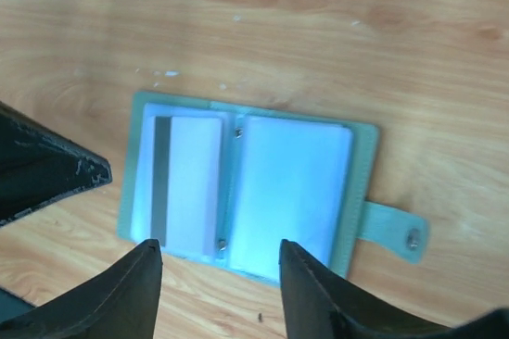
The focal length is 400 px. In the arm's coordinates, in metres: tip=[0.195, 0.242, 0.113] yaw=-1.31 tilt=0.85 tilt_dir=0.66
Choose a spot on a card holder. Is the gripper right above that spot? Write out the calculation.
Card holder: at (248, 176)
Where the gripper would land: (275, 217)
Error right in the picture ≈ -0.017 m
Error up in the picture ≈ 0.023 m
Picture right, in the arm's axes = (cos(yaw), sin(yaw)) = (cos(-1.31), sin(-1.31)) = (0.258, -0.966)
Picture up, in the arm's axes = (-sin(yaw), cos(yaw)) = (0.966, 0.258)
Move = error right × picture right + error up × picture up = -0.017 × (0.258, -0.966) + 0.023 × (0.966, 0.258) = (0.018, 0.022) m
Goal = tip + move = (0.195, 0.242) + (0.018, 0.022) = (0.213, 0.264) m
Distance to move = √(0.018² + 0.022²) = 0.028 m
Lined up (within 0.02 m)? 0.028 ≥ 0.02, so no
